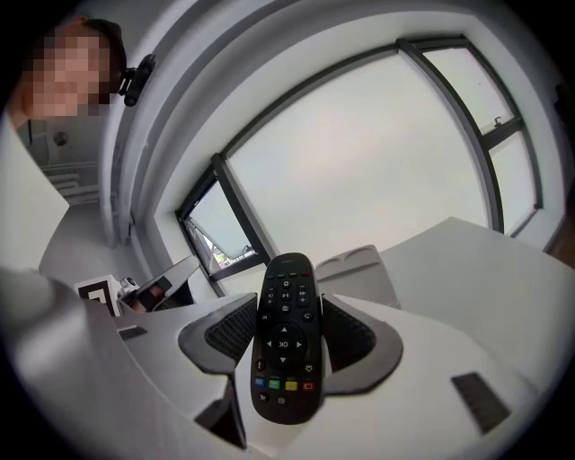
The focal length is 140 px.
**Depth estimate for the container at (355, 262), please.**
33.4 cm

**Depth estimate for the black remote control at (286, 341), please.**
8.0 cm

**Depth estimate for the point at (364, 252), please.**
35.3 cm

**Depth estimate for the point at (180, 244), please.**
124.7 cm

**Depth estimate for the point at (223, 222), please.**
127.8 cm

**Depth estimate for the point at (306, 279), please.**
11.0 cm

